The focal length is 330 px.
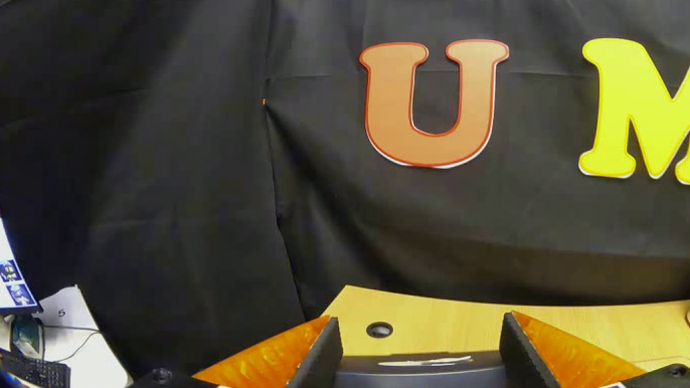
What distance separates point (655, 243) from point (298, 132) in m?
0.827

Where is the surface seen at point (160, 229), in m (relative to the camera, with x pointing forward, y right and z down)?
(0.695, -0.468, 0.097)

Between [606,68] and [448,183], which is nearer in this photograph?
[606,68]

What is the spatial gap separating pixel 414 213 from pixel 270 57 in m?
0.602

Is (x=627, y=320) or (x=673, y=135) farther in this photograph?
(x=627, y=320)

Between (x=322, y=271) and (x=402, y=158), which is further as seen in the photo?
(x=322, y=271)

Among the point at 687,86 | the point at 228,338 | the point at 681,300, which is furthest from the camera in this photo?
the point at 228,338

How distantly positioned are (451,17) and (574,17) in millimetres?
252

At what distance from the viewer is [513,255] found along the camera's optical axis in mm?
545

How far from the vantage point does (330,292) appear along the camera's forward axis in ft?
2.905

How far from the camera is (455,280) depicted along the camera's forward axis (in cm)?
64.8

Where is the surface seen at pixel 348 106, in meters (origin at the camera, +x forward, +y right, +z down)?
(0.707, 0.001, -0.227)

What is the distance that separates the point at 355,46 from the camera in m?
0.688

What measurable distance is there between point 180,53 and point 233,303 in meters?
0.748

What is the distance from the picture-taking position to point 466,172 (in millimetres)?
567

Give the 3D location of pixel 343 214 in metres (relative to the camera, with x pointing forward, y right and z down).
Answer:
(0.756, -0.005, 0.055)

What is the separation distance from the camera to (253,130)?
80.2 centimetres

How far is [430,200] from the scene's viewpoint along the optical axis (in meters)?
0.613

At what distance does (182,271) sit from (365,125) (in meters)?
0.625

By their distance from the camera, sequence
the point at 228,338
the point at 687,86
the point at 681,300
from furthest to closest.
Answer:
the point at 228,338 → the point at 681,300 → the point at 687,86

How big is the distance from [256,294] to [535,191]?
0.788 metres

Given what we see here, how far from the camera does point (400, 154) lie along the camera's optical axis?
637 millimetres

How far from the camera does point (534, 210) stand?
1.651 feet
